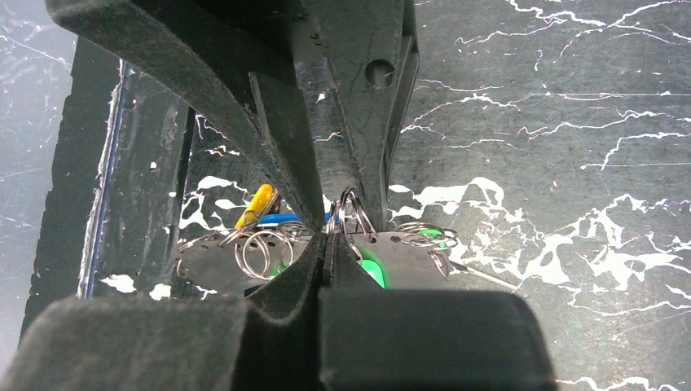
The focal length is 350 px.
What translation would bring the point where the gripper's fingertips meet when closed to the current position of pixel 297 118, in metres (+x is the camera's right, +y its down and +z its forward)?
(-0.013, -0.053, 0.004)

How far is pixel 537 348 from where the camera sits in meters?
0.031

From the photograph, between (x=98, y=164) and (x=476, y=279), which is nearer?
(x=476, y=279)

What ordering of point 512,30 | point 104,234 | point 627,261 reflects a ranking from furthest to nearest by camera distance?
1. point 104,234
2. point 512,30
3. point 627,261

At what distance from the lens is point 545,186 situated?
0.201m

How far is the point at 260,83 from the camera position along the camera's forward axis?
0.122 metres

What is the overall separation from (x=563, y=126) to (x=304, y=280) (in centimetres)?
18.7

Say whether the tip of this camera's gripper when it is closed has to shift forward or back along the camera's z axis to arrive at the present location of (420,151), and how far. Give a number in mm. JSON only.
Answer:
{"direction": "forward", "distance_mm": 71}

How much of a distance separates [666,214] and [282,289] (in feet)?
0.693

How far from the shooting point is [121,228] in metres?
0.267

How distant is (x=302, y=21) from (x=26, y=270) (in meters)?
0.310

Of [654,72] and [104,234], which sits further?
[104,234]

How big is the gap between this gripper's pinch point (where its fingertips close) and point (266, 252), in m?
0.042

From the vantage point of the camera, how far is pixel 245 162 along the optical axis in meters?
0.247

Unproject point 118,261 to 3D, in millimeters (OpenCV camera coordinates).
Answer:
(-171, 47, 263)

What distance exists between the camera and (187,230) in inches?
9.81

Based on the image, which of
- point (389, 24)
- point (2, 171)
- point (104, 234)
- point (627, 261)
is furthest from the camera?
point (2, 171)

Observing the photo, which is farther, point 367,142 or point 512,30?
point 512,30

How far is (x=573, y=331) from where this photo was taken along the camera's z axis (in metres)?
0.188

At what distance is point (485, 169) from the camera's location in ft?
0.689

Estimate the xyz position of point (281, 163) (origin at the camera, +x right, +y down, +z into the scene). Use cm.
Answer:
(-2.4, -1.3, 13.1)

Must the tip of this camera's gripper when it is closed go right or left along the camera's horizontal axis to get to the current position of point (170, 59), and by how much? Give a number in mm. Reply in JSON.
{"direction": "left", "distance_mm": 38}

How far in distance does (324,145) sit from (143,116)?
6.03 inches

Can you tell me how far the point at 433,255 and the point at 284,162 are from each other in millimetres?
82

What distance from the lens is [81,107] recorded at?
28.8 centimetres

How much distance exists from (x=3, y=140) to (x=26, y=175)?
0.045 m

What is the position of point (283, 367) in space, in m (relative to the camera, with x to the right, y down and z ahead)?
(-0.009, 0.025, 0.051)
